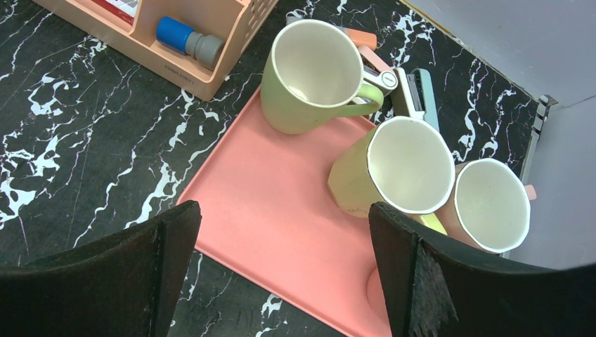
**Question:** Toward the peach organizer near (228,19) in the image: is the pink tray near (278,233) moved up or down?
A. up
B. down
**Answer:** A

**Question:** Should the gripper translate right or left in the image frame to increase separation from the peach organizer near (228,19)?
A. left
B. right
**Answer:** B

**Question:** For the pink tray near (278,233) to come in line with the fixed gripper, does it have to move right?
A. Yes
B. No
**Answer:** A

